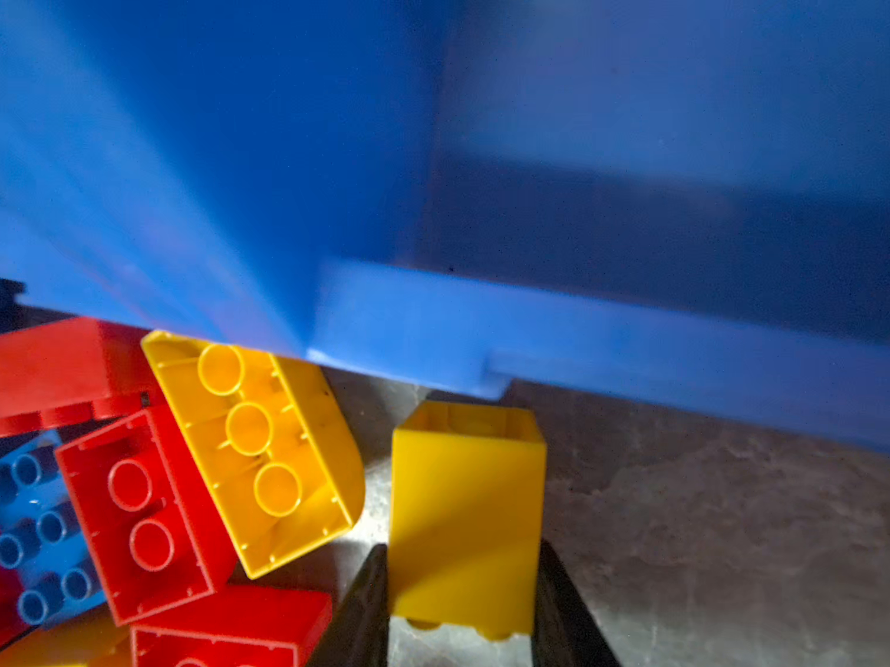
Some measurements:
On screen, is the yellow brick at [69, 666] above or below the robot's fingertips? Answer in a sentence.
The yellow brick at [69, 666] appears below the robot's fingertips in the photo.
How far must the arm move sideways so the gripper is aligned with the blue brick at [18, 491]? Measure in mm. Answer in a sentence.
Measured sideways from the fingers, the position of the blue brick at [18, 491] is 126 mm to the left.
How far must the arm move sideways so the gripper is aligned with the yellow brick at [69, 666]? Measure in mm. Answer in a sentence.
Measured sideways from the fingers, the position of the yellow brick at [69, 666] is 97 mm to the left.
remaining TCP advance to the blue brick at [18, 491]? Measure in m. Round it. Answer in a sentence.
Projected onto the approach axis, the distance from the fingertips to the blue brick at [18, 491] comes to 0.02 m.
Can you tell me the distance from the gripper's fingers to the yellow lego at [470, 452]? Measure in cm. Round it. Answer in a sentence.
The yellow lego at [470, 452] sits 3 cm from the gripper's fingertips.
